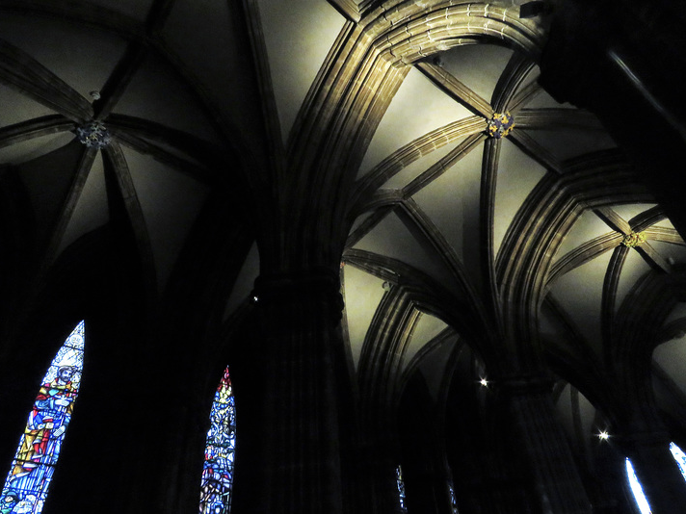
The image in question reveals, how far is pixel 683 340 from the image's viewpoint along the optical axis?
17.5 meters

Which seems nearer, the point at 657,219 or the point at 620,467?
the point at 657,219

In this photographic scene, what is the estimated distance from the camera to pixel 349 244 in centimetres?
1269

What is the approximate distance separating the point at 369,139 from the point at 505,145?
140 inches

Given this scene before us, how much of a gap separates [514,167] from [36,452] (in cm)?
1106

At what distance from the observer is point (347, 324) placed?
1474 cm

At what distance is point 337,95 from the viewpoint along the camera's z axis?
30.5ft

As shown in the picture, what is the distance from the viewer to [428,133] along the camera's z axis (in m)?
10.8

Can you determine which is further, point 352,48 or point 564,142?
point 564,142

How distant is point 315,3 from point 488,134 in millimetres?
4551

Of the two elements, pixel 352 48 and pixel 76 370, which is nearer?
pixel 352 48

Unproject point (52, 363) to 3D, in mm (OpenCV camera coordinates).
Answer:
(-5758, 2112, 10703)

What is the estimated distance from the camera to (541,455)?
10.4 metres

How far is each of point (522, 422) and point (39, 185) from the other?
11.0 meters

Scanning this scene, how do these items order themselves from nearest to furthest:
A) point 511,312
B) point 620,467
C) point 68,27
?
point 68,27 < point 511,312 < point 620,467

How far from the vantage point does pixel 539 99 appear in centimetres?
1057

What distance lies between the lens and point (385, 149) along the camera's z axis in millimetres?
10670

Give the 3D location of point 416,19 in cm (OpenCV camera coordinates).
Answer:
(117, -377, 844)

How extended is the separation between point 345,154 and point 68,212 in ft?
19.8

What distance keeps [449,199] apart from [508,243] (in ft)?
6.06

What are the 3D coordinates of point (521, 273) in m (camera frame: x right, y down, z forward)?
(4.31, 0.41, 12.72)

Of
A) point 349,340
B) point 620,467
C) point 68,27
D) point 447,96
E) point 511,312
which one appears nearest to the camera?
point 68,27

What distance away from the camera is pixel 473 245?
12.8 meters
